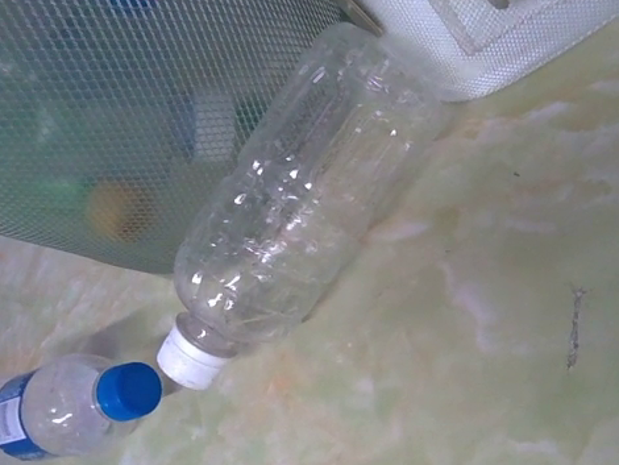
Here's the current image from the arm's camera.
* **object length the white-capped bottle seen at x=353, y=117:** 6.3 inches.
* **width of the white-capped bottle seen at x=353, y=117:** 2.4 inches.
